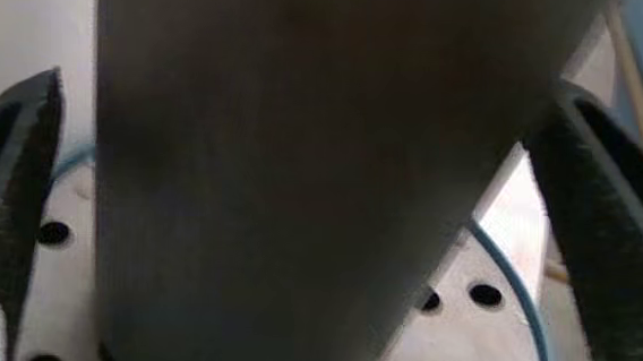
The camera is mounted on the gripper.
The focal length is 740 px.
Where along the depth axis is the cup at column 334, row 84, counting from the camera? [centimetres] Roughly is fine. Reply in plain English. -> The cup at column 334, row 84 sits 9 cm from the camera.
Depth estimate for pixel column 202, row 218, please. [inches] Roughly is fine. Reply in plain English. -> In this image, the depth of pixel column 202, row 218 is roughly 4 in.
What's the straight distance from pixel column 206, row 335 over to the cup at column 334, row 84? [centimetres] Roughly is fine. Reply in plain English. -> The distance of pixel column 206, row 335 from the cup at column 334, row 84 is about 6 cm.
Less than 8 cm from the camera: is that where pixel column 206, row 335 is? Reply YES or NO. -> NO
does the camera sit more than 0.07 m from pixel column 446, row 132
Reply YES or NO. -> YES
